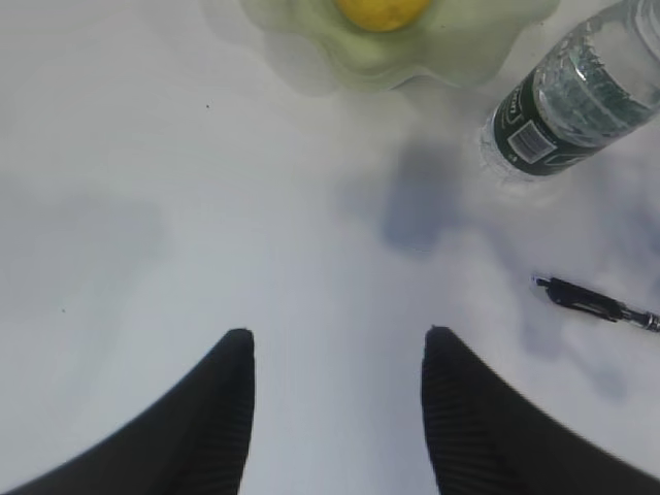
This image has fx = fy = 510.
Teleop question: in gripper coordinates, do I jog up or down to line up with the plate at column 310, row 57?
Up.
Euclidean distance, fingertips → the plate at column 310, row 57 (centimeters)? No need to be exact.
28 cm.
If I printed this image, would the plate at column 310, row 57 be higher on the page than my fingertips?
Yes.
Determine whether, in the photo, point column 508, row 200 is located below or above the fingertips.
Above.
